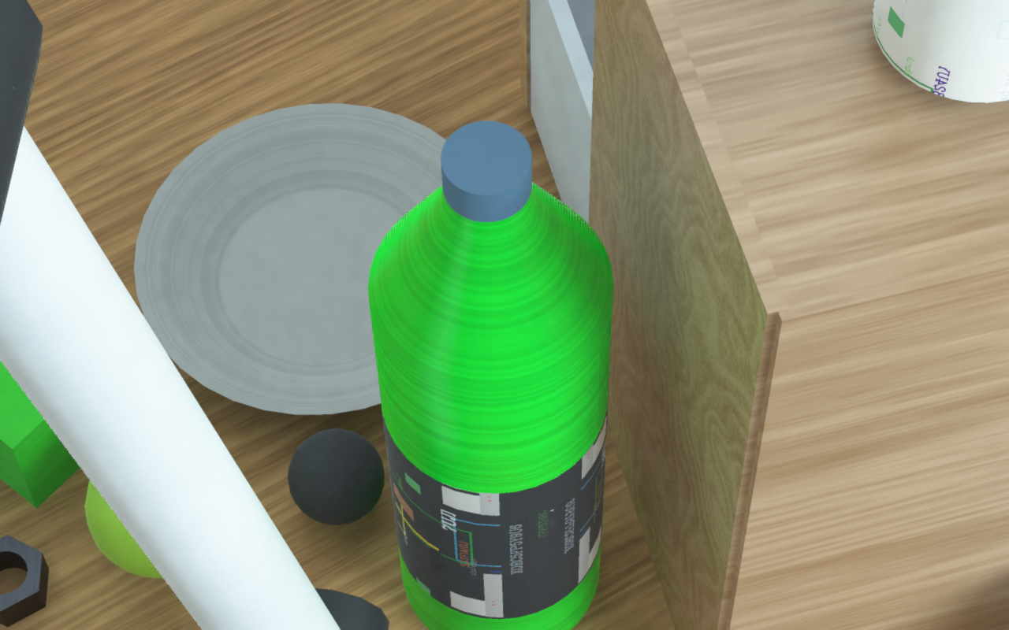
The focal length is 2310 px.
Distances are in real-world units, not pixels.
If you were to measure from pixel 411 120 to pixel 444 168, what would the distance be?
370 mm

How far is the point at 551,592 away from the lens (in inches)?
37.73

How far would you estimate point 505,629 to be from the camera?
977 millimetres

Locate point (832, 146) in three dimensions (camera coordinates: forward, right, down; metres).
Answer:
(0.740, 0.105, -0.054)

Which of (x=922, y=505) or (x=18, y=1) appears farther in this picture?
(x=922, y=505)

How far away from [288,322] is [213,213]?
70 mm

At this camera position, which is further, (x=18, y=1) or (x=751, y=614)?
(x=751, y=614)

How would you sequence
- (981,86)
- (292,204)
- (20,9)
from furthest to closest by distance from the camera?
(292,204) > (981,86) > (20,9)

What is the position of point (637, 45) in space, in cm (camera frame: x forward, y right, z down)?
(80.2, 4.6, -9.4)

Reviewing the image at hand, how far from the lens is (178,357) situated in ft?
3.463

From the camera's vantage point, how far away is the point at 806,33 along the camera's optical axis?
30.10 inches

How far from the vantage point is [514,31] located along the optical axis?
1181 mm

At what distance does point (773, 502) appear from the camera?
2.677 ft

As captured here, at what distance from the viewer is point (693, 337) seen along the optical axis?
825 millimetres

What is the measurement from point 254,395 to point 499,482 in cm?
21.8

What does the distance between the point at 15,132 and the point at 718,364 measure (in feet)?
0.985

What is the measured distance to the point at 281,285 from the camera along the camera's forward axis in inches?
43.22
